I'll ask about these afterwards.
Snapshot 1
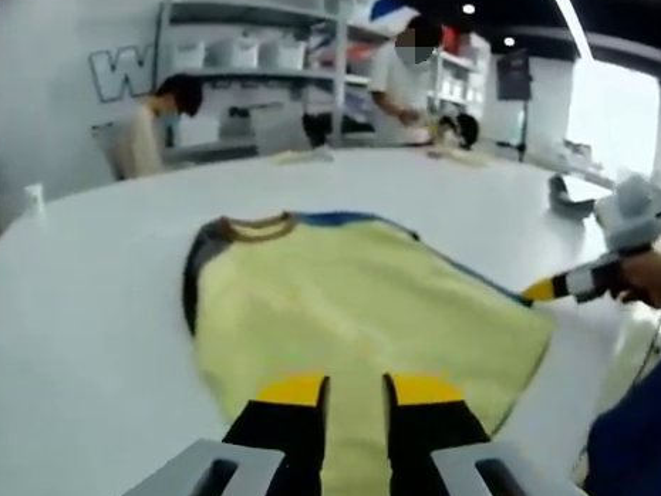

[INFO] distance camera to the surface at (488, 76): 14 ft
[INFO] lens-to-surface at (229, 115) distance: 8 ft
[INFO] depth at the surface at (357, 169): 3 ft
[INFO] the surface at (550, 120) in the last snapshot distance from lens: 13 ft
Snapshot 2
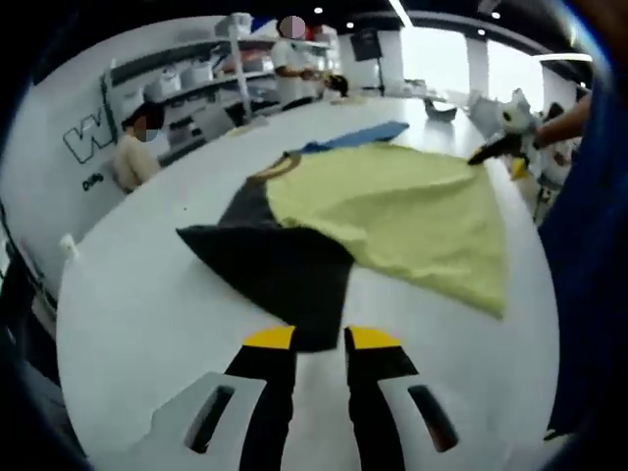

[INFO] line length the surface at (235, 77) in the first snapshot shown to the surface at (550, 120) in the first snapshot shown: 17 ft
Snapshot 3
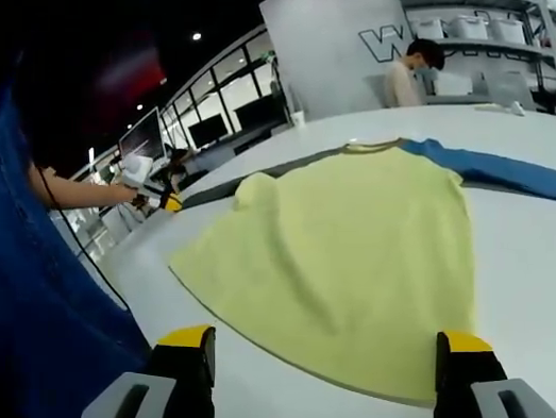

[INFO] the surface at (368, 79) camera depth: 4 ft
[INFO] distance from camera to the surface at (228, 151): 8 ft
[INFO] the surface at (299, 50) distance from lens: 8 ft
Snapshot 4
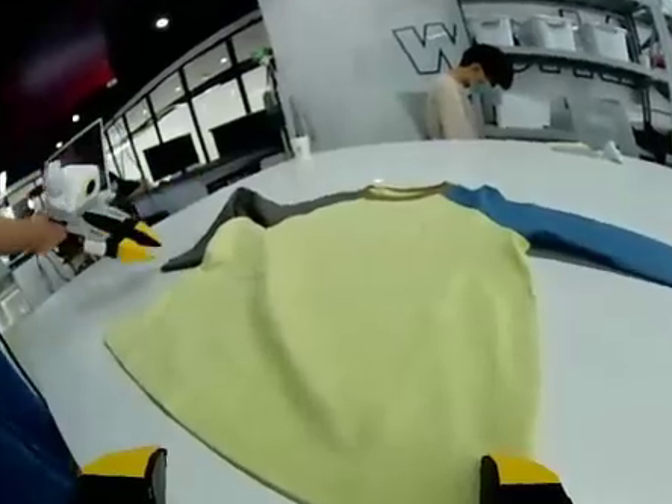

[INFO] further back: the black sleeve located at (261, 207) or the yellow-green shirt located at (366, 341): the black sleeve
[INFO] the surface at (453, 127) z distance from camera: 4 ft
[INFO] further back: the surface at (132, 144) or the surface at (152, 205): the surface at (132, 144)
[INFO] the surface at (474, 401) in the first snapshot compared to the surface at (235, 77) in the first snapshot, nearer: the surface at (474, 401) in the first snapshot
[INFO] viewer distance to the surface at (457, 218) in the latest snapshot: 1 ft
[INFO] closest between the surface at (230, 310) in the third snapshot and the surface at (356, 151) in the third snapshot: the surface at (230, 310) in the third snapshot
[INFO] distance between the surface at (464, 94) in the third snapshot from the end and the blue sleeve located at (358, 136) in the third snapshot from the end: 18 ft
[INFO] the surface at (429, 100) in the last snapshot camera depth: 4 ft
